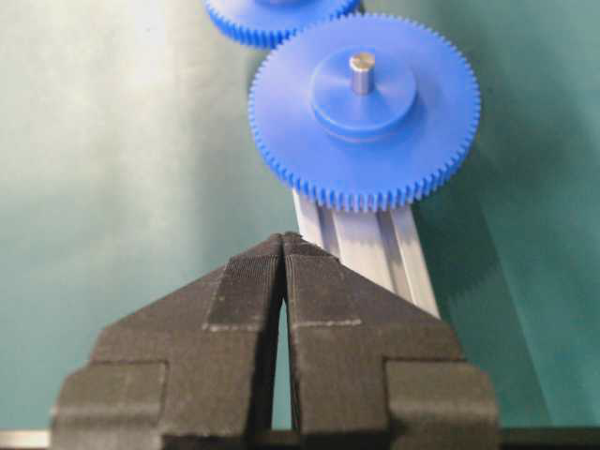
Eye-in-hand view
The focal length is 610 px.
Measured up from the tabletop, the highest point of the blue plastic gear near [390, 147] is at 6.3 cm.
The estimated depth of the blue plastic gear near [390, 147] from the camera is 30.2 cm.
